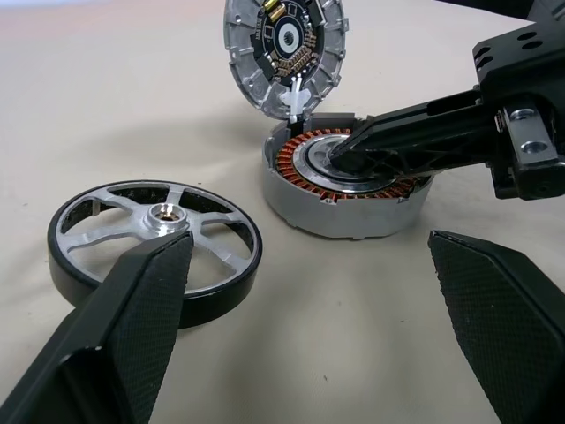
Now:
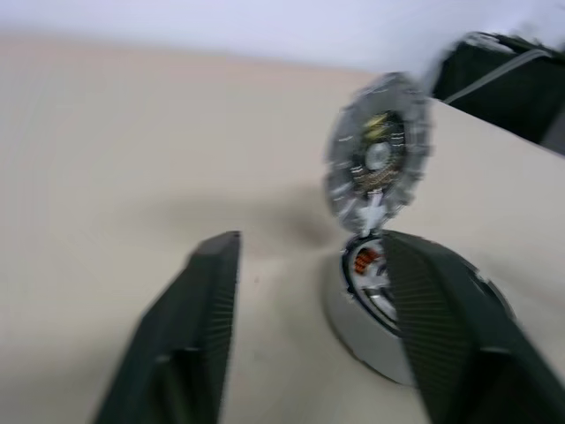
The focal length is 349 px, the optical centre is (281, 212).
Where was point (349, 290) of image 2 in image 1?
[271, 166]
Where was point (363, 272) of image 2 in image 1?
[293, 153]
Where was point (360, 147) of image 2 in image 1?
[265, 30]
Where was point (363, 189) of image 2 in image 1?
[279, 75]
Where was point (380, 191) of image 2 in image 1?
[300, 75]
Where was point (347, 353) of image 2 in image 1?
[285, 226]
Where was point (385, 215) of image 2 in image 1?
[314, 99]
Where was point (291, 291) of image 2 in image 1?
[233, 186]
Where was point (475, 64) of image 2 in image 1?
out of view
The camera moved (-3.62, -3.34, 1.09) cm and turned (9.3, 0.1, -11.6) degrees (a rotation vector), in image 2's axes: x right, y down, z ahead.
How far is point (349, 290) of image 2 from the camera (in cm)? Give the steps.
Same point in image 1: (271, 166)
Lens distortion: small
With the camera's turn undone = (271, 166) rotated by (-9.3, -0.1, 11.6) degrees = (274, 221)
Shift in x = 274 - 349 = -75 px
Pixels from centre = 274 - 281 = -7 px
Depth = (focal length × move right - pixels from centre × move ahead) / shift = (349 × (-3.62) - (-7) × 1.09) / (-75) = (-1263.38 - (-7.63)) / (-75) = -1255.75 / (-75) = 16.7 cm
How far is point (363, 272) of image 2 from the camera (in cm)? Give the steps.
Same point in image 1: (293, 153)
Lens distortion: small
With the camera's turn undone = (293, 153) rotated by (-9.3, -0.1, 11.6) degrees = (298, 213)
Shift in x = 298 - 363 = -65 px
Pixels from centre = 298 - 281 = 17 px
Depth = (focal length × move right - pixels from centre × move ahead) / shift = (349 × (-3.62) - 17 × 1.09) / (-65) = (-1263.38 - 18.53) / (-65) = -1281.91 / (-65) = 19.7 cm
